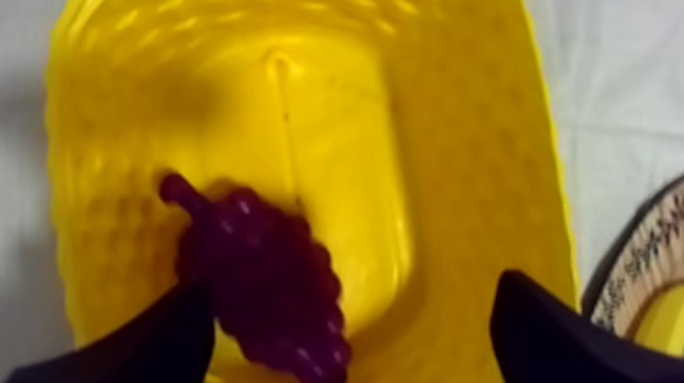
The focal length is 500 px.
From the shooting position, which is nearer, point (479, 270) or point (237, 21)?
point (479, 270)

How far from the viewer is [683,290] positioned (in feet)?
0.93

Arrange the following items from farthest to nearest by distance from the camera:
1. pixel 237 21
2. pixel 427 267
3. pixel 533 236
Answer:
pixel 427 267 > pixel 237 21 > pixel 533 236

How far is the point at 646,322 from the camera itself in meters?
0.29

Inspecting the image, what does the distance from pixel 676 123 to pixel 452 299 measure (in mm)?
235

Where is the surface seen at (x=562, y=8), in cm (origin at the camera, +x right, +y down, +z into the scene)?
(15.7, -13.0, 30.9)

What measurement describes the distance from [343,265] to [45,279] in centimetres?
18.3

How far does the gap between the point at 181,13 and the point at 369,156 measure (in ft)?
0.43

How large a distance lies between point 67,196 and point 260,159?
0.13 metres

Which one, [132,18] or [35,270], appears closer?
[132,18]

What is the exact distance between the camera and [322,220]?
28.0 cm

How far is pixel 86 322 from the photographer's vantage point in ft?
0.51

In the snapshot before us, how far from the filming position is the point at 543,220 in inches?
7.52

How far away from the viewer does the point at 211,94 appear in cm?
27.4

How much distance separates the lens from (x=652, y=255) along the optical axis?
295 mm

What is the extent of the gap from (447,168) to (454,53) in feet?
0.20

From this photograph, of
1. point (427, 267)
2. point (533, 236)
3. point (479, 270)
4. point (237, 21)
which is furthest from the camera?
point (427, 267)

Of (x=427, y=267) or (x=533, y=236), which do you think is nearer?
(x=533, y=236)

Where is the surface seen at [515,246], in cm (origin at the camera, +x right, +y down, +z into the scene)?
(7.7, 2.4, 20.9)

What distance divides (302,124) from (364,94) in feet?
0.13

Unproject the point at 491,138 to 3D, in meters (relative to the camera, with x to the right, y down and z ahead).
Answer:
(0.067, -0.024, 0.217)

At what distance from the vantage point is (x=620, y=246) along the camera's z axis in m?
0.30

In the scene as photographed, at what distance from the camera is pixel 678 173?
0.31 m
